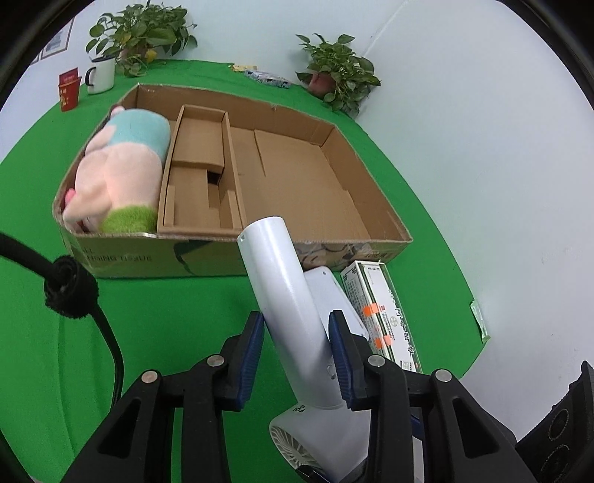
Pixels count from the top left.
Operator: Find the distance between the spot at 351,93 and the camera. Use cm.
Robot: 85.0 cm
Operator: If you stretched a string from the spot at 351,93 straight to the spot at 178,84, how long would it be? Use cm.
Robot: 75.0 cm
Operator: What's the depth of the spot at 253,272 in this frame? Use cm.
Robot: 12.4 cm
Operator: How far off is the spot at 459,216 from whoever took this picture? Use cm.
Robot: 59.0 cm
